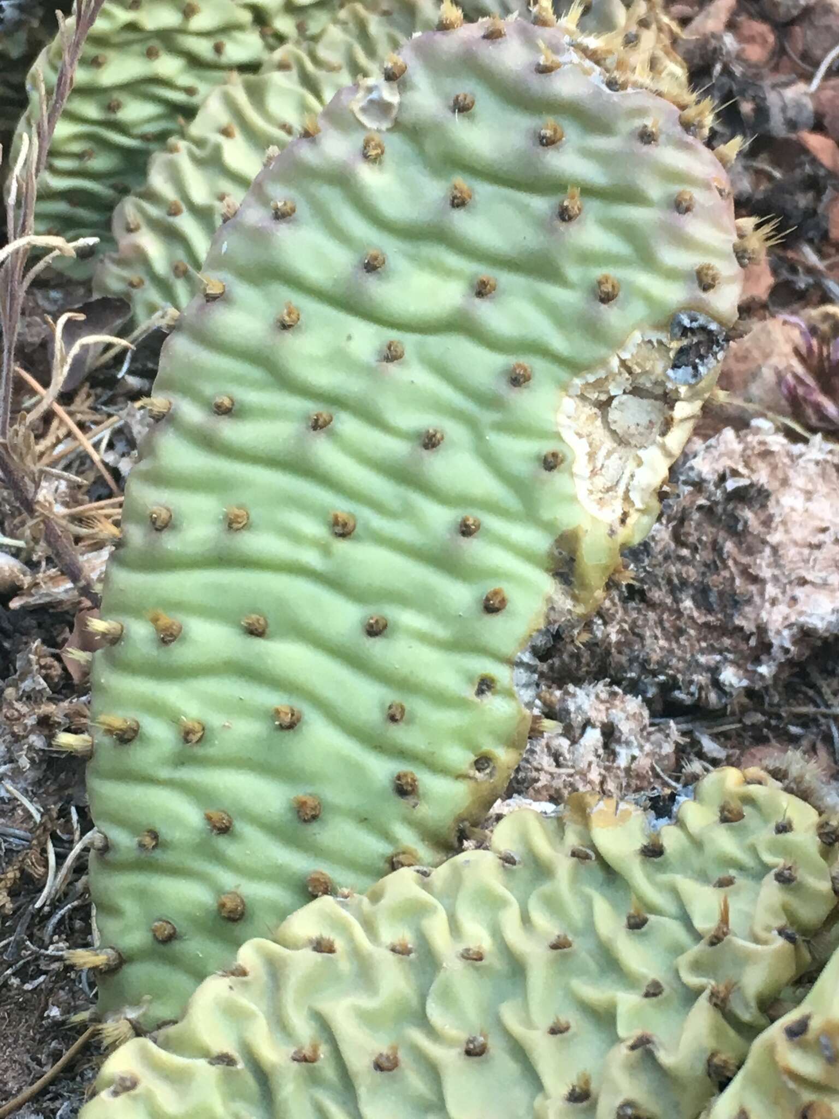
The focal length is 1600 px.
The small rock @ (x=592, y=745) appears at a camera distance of 258 millimeters.
